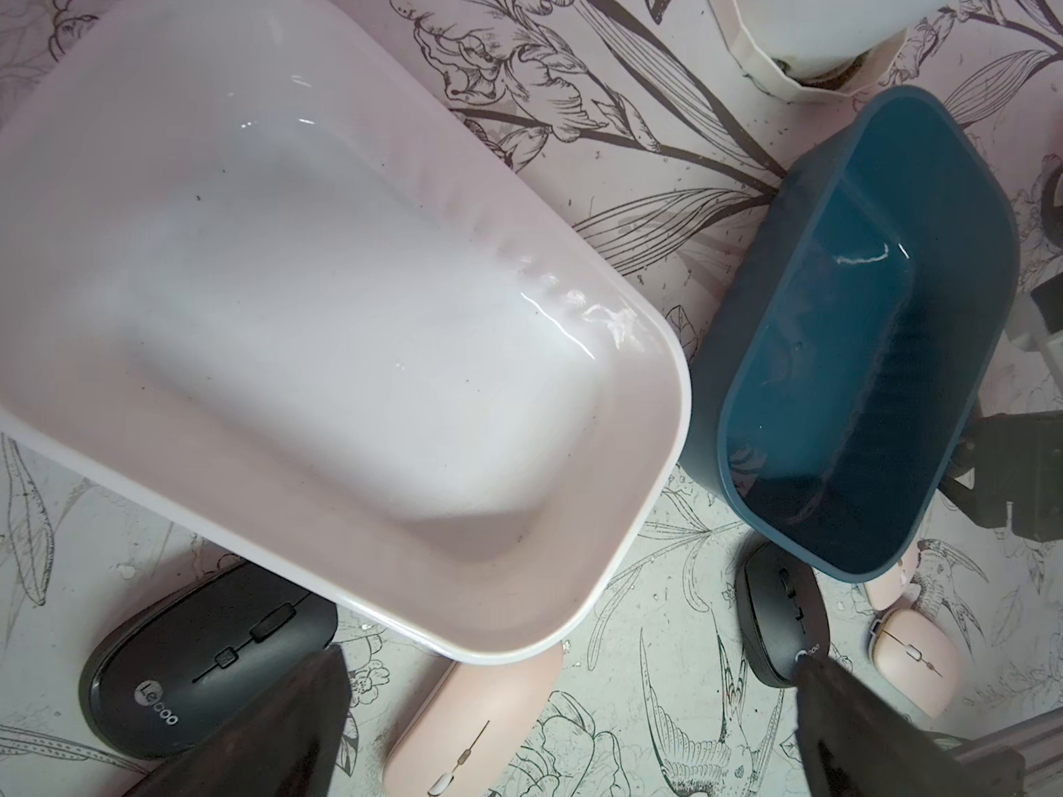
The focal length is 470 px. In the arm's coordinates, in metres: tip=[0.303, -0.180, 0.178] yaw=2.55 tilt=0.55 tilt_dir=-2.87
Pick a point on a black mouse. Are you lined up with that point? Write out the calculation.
Black mouse: at (778, 598)
Spot straight below the gripper: (455, 496)
Gap right in the picture ≈ 0.208 m
Gap up in the picture ≈ -0.080 m
Picture right, in the arm's axes = (cos(yaw), sin(yaw)) = (cos(2.55), sin(2.55)) = (-0.830, 0.558)
Picture up, in the arm's axes = (-sin(yaw), cos(yaw)) = (-0.558, -0.830)
Move = gap right · picture right + gap up · picture up = 0.208 · (-0.830, 0.558) + (-0.080) · (-0.558, -0.830) = (-0.128, 0.182) m
New position = tip + move = (0.303, -0.180) + (-0.128, 0.182) = (0.175, 0.002) m
Distance to move = √((-0.128)² + 0.182²) = 0.223 m
Lined up (within 0.02 m)? 0.223 ≥ 0.02, so no
